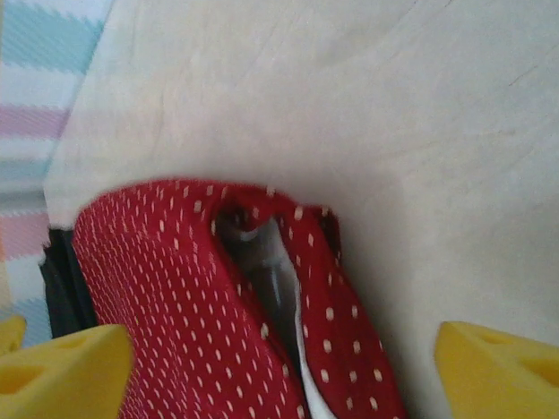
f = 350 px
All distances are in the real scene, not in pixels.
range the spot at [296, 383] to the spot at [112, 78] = 326 mm
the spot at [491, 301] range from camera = 116 mm
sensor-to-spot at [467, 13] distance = 112 mm
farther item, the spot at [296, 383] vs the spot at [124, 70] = the spot at [124, 70]
